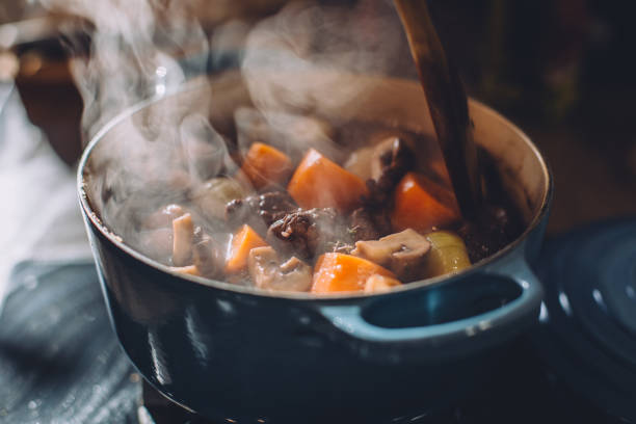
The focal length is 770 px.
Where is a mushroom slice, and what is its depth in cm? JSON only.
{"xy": [398, 254], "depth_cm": 42.1}
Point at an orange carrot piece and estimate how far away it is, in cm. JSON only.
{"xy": [344, 273], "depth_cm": 40.7}
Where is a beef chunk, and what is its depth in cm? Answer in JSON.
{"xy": [308, 232], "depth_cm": 45.3}
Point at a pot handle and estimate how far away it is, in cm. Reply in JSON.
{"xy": [451, 328], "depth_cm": 31.7}
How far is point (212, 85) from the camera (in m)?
0.518
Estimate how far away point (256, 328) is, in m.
0.332
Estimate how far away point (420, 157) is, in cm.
53.6
